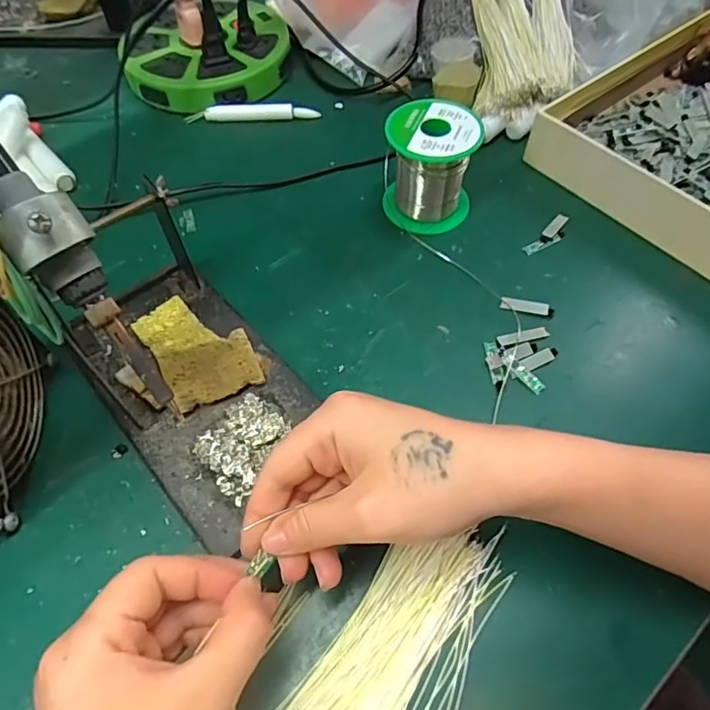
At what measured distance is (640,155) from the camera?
40.2 cm

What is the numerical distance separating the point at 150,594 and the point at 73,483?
13.0 centimetres

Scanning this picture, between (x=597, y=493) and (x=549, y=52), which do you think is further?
(x=549, y=52)

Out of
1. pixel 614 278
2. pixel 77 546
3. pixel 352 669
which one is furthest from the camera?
pixel 614 278

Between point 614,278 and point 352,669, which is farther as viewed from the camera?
point 614,278

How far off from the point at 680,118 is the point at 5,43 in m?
0.629

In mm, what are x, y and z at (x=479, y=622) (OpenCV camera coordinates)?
(62, 133, 262)

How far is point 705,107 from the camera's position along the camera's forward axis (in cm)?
41.3

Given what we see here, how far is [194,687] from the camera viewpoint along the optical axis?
19.0 centimetres

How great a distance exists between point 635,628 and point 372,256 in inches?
10.93

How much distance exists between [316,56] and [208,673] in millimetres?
505

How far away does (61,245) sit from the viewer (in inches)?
7.68

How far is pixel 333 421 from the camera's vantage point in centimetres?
22.4

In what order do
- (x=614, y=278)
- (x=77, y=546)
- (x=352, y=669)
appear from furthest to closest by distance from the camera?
(x=614, y=278), (x=77, y=546), (x=352, y=669)

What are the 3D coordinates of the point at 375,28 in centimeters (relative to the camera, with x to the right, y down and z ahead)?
(2.0, -31.9, 51.7)

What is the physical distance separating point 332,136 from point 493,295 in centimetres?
21.4

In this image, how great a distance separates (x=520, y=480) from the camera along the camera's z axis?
0.216 meters

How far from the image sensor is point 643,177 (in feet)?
1.233

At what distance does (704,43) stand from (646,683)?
0.534 m

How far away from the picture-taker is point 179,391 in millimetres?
310

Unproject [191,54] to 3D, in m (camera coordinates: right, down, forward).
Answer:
(-0.147, -0.271, 0.476)

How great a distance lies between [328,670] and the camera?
9.84 inches

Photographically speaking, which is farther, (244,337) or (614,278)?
(614,278)
